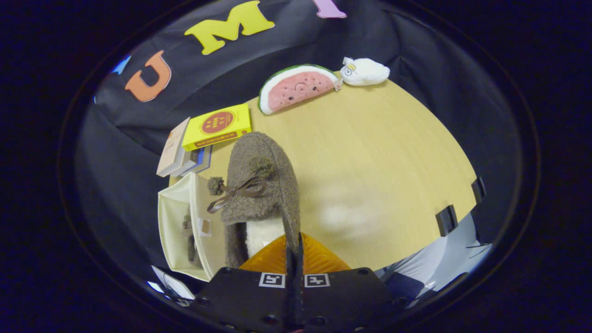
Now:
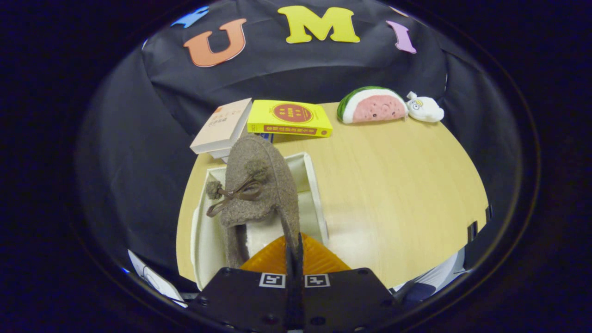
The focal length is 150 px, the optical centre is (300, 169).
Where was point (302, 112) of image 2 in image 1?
[225, 118]
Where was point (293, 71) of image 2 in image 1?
[219, 77]
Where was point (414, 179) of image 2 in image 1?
[339, 160]
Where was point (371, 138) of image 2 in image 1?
[291, 124]
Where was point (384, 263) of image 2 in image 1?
hidden
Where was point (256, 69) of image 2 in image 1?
[190, 87]
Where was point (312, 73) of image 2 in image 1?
[237, 72]
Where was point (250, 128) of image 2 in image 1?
[186, 148]
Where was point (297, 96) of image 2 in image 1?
[232, 98]
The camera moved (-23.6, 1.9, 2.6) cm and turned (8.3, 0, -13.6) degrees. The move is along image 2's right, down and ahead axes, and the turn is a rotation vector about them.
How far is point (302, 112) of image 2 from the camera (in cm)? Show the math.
Match in image 1: (225, 118)
Lens distortion: too large to triangulate
Estimated depth ~ 47.5 cm
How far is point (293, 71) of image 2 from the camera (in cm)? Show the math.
Match in image 1: (219, 77)
Lens distortion: too large to triangulate
Estimated depth ~ 55.0 cm
